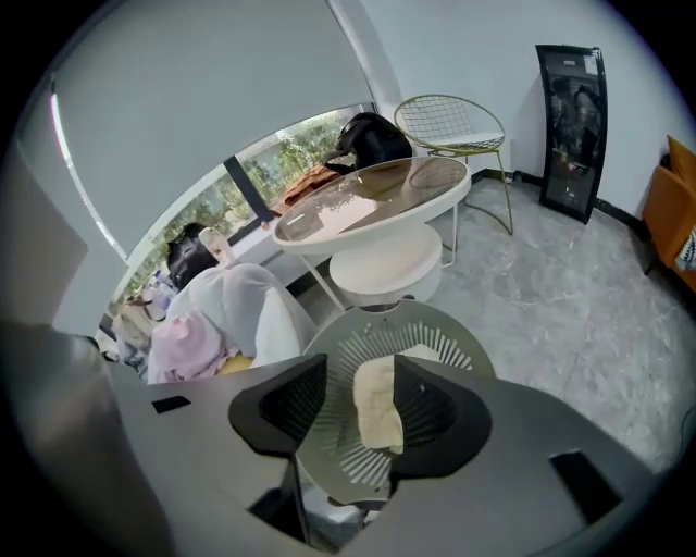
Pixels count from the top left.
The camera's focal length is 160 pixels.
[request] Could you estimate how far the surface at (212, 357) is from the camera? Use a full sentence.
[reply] The distance from the camera to the surface at (212, 357) comes out to 433 mm.
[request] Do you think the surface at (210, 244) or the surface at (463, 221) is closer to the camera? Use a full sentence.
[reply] Of the surface at (210, 244) and the surface at (463, 221), nearest the camera position is the surface at (210, 244).
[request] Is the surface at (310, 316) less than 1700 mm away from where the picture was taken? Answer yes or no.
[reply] yes
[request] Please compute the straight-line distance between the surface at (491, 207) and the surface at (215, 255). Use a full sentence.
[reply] distance from the surface at (491, 207) to the surface at (215, 255) is roughly 1665 mm
